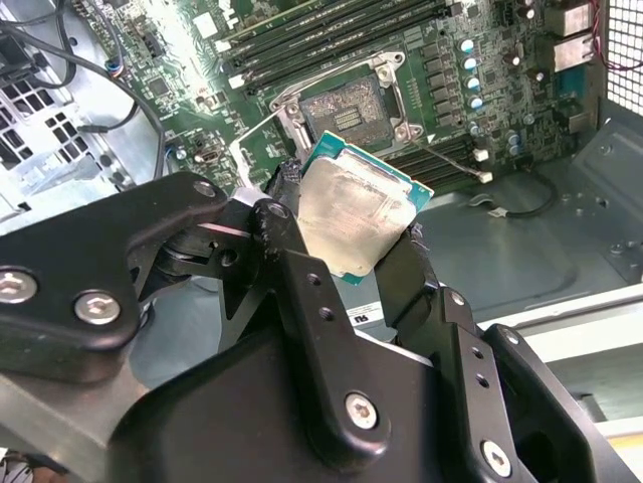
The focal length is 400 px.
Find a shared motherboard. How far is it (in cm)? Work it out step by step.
Position in the image: (476, 81)
Edges: (145, 96), (584, 96)
Span in pixels = 584 − 145 = 439 px
Real span ≈ 31.7 cm
Distance from the camera = focal length × real span / span in pixels = 400 × 31.7 / 439 = 28.9 cm
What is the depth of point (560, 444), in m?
0.086
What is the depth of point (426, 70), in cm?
27.9
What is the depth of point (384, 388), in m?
0.078
